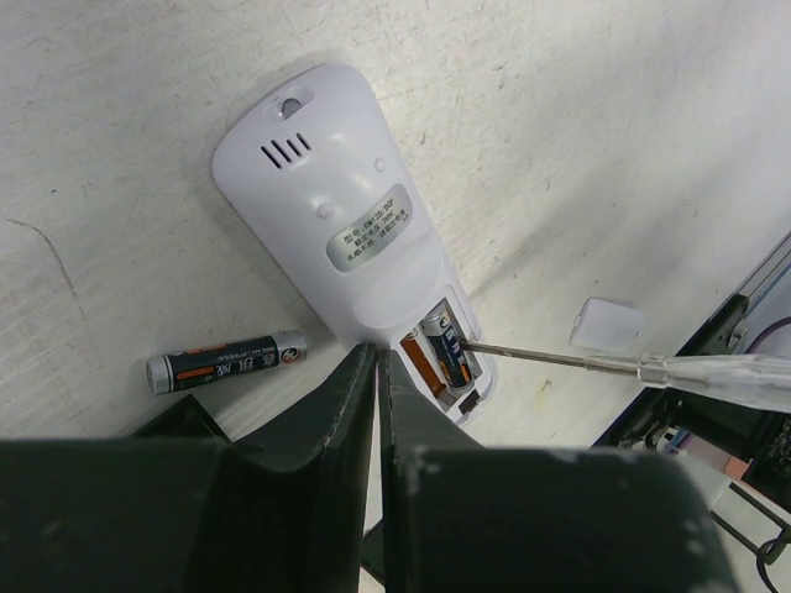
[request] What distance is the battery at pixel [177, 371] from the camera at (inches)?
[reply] Roughly 4.8 in from the viewpoint.
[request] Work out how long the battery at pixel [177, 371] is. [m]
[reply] I make the battery at pixel [177, 371] about 0.043 m.
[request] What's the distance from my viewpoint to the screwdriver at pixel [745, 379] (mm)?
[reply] 118 mm or so.
